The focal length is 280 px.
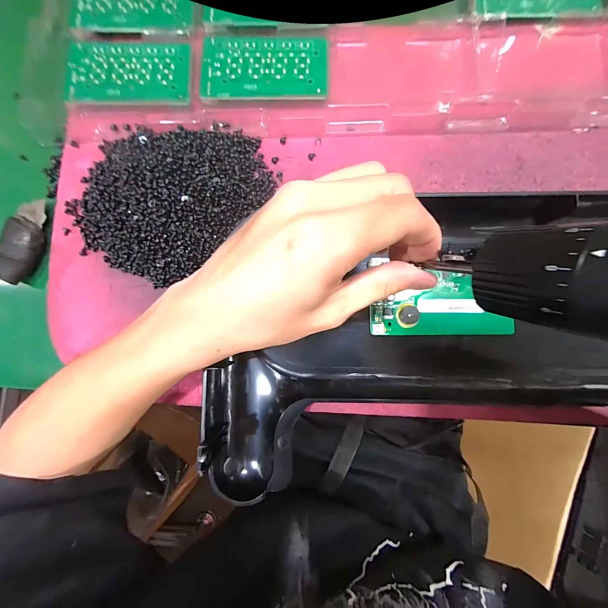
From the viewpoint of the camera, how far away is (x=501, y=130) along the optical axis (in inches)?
9.24

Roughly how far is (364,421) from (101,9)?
0.50 m

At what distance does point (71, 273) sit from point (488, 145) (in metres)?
0.36

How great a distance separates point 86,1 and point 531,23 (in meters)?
0.39

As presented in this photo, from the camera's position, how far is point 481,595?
24.1cm

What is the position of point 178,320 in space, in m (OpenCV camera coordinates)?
(-0.066, 0.009, 0.148)

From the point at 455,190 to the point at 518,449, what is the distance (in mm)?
497

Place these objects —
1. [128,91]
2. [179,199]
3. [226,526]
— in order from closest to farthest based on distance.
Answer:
[179,199]
[128,91]
[226,526]

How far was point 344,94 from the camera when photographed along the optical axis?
23.7 centimetres

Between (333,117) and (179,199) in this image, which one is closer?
(179,199)

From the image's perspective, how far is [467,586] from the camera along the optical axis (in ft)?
0.81

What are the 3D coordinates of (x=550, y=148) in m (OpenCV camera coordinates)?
(0.205, -0.129, 0.235)

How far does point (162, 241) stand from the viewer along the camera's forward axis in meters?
0.22

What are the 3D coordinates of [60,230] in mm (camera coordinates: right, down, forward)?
(-203, -61, 235)

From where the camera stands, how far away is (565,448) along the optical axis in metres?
0.43

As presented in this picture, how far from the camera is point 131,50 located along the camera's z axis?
0.24m

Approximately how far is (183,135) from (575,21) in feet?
1.13

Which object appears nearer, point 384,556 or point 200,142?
point 200,142

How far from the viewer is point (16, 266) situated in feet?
0.76

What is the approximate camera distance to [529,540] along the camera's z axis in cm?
44.7

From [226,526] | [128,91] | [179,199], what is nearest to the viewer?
[179,199]

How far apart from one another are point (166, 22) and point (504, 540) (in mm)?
818

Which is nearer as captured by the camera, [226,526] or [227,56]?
[227,56]
